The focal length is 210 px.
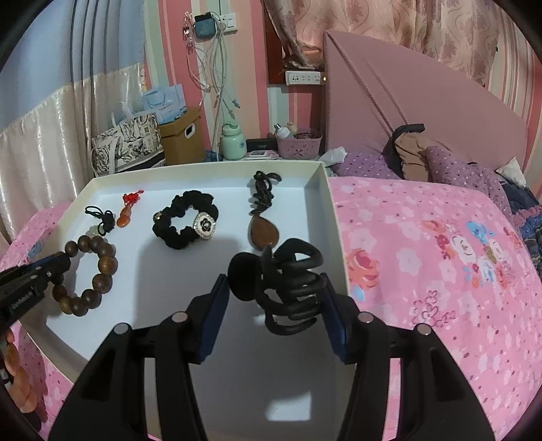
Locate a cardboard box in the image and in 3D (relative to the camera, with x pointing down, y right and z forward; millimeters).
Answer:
(183, 139), at (-314, -335, 699)

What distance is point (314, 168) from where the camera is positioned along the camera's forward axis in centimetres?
20.7

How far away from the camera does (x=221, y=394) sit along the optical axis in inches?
3.77

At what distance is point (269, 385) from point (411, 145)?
3.070 feet

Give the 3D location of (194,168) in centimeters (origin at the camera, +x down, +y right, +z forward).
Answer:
(-6.0, -8.5, 21.5)

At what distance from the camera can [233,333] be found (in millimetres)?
126

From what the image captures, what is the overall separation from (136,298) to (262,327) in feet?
0.359

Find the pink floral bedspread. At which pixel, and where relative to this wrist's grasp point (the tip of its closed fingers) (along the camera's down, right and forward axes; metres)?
(440,271), offset (0.006, 0.146, 0.004)

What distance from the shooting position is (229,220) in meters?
0.198

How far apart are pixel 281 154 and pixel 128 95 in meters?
0.806

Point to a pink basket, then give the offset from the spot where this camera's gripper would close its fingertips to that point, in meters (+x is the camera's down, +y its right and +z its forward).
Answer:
[298, 144], offset (-0.361, 0.112, 0.698)

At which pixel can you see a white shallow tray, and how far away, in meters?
(325, 190), 0.183 meters

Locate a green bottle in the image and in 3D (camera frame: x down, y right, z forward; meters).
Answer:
(234, 142), at (-0.342, -0.161, 0.846)

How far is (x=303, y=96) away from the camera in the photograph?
2.586 feet

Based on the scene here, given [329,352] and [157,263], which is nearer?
[329,352]

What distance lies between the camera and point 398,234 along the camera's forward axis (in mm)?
167

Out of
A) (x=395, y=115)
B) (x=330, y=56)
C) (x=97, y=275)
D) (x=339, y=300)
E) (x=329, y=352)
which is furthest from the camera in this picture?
(x=395, y=115)

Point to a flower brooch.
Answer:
[185,221]

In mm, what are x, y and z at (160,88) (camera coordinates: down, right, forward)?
(-589, -490, 683)

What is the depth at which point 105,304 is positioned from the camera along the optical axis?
5.29 inches

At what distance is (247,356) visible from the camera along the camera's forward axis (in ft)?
0.378

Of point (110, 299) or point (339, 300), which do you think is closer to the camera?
point (339, 300)

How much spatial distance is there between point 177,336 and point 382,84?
0.953 meters
